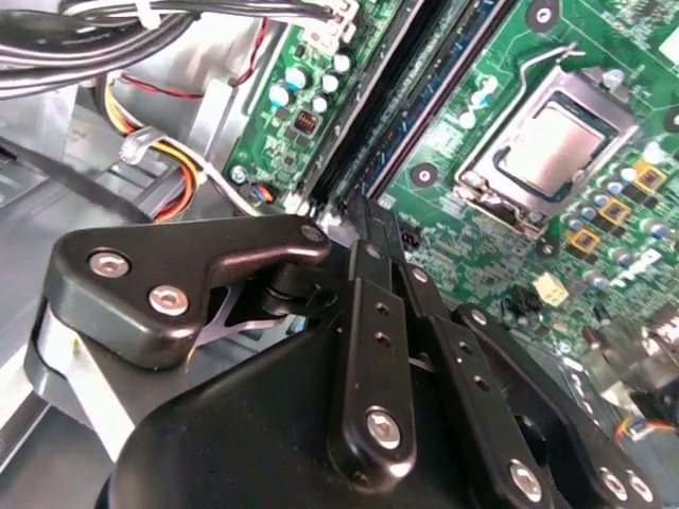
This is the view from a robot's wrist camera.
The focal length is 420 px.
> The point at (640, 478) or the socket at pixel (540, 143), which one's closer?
The point at (640, 478) is closer.
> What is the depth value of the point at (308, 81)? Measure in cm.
Roughly 16.8 centimeters from the viewpoint.
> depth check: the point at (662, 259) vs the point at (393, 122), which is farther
Probably the point at (662, 259).
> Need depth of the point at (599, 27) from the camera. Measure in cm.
Roughly 15.7 centimeters from the viewpoint.
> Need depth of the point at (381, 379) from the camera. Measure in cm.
Approximately 7.5 centimeters.
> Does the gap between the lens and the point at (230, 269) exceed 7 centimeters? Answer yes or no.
yes
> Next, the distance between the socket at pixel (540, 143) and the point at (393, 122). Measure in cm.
The distance is about 6.3 centimeters.
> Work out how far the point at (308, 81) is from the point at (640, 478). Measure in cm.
16.1 centimeters
